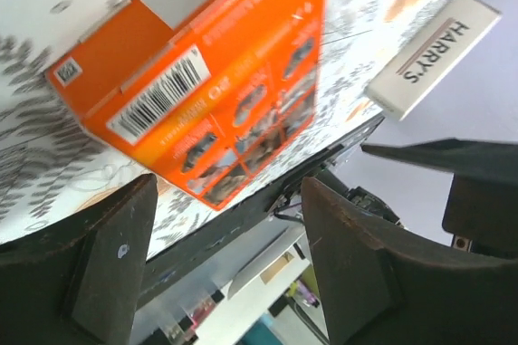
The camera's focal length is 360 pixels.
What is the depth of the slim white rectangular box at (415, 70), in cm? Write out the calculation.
True span ≈ 17.4 cm
Endpoints: (380, 107), (481, 2)
Span in pixels = sqrt((481 - 380)^2 + (107 - 2)^2) = 146 px
Depth = focal length * true span / span in pixels = 360 * 17.4 / 146 = 42.9 cm
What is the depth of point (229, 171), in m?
0.205
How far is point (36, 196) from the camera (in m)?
0.141
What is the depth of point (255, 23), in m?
0.119
